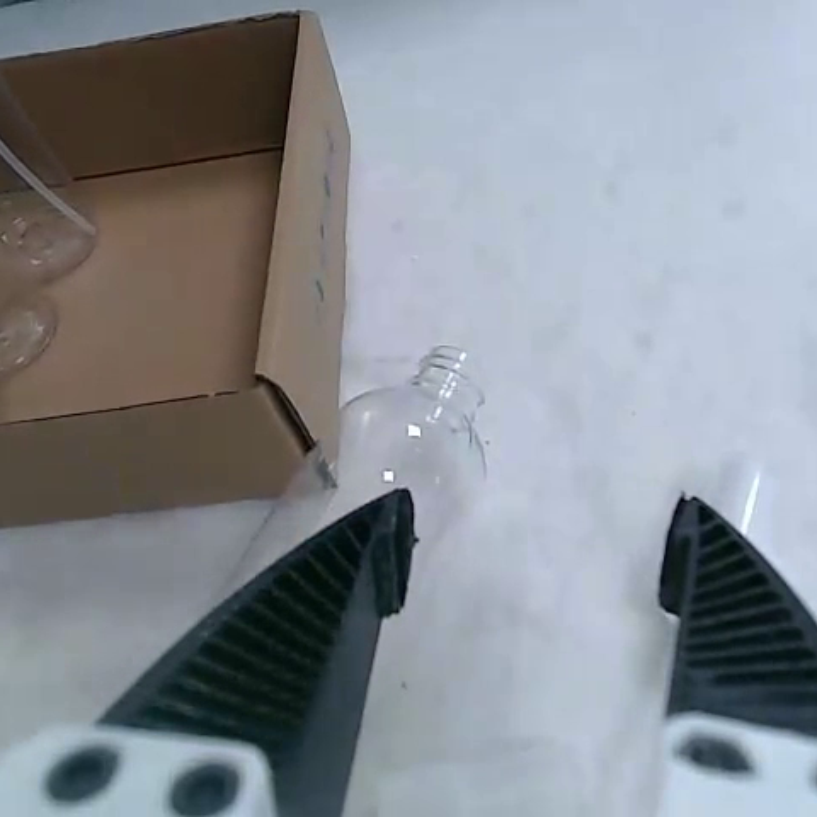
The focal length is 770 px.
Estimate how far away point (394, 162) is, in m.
0.288
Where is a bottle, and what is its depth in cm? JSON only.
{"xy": [409, 434], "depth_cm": 22.3}
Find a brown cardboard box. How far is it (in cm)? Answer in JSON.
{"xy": [198, 426], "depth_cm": 18.2}
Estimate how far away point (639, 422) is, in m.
0.216
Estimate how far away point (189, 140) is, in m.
0.279
